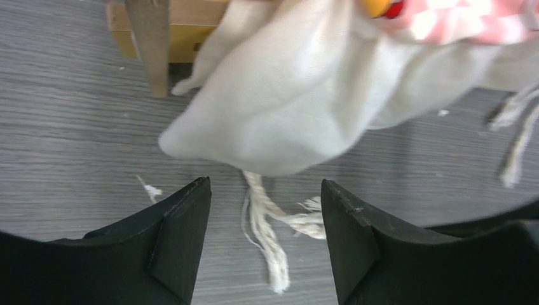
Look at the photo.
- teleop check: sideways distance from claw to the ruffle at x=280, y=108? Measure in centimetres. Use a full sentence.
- With respect to the gripper tips, the lateral displacement of the ruffle at x=280, y=108 is 0.7 cm to the right.
